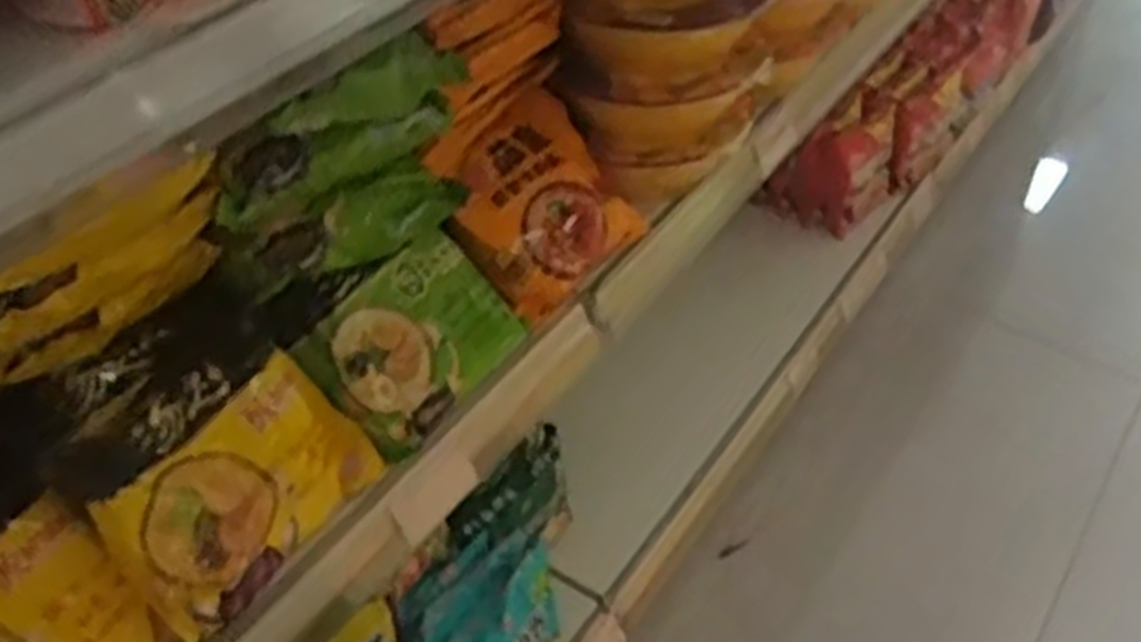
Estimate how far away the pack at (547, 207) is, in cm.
82.1
